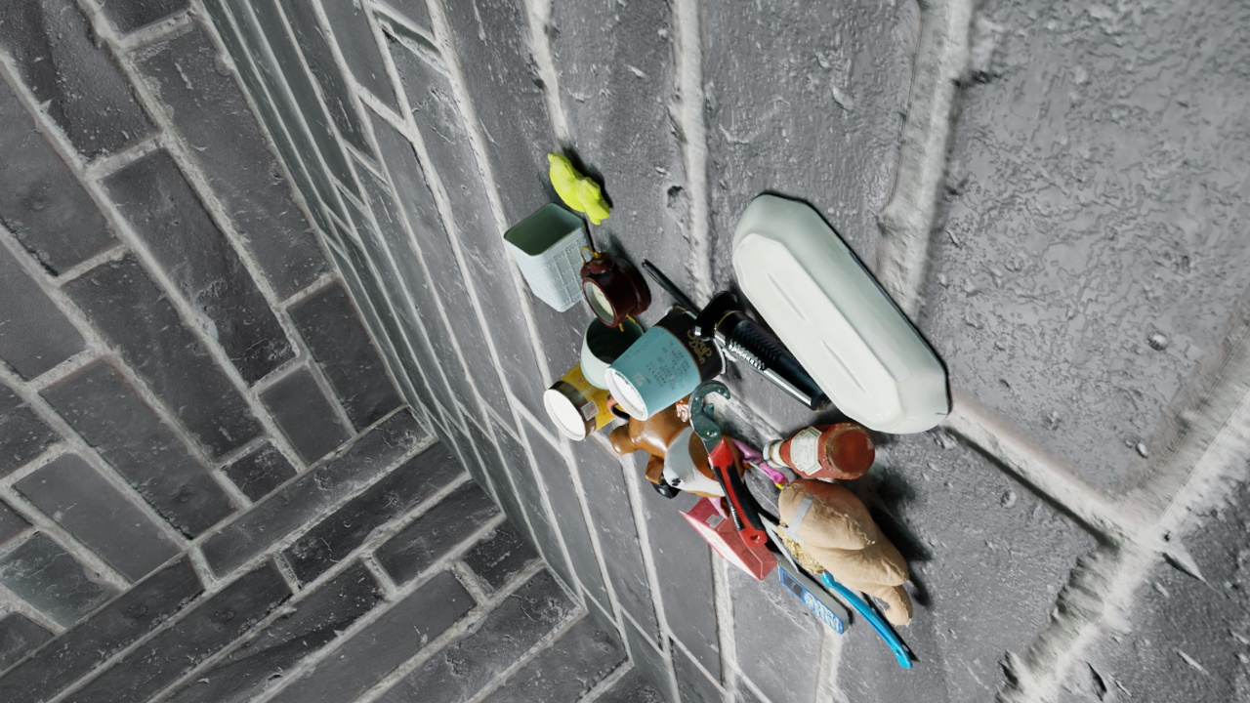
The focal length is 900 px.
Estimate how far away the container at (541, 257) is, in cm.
122.9
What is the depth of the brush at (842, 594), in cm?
114.8
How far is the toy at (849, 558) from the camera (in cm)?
100.9
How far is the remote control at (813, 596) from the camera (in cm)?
126.7
